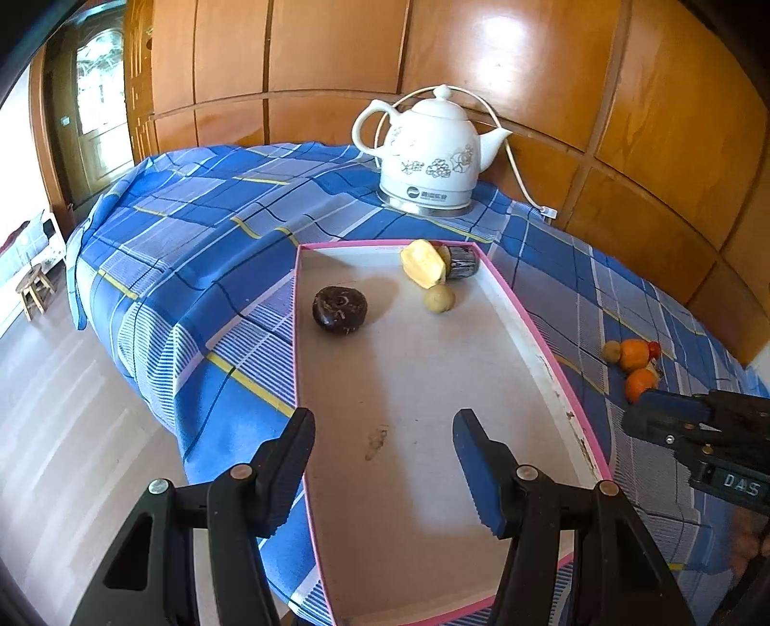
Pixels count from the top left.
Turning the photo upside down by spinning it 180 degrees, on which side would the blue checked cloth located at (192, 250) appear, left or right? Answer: right
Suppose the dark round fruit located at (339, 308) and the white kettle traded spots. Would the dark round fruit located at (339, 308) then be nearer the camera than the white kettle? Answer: no
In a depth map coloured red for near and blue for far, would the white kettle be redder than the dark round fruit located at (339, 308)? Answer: no
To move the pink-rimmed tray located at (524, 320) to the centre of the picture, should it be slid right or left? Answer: left
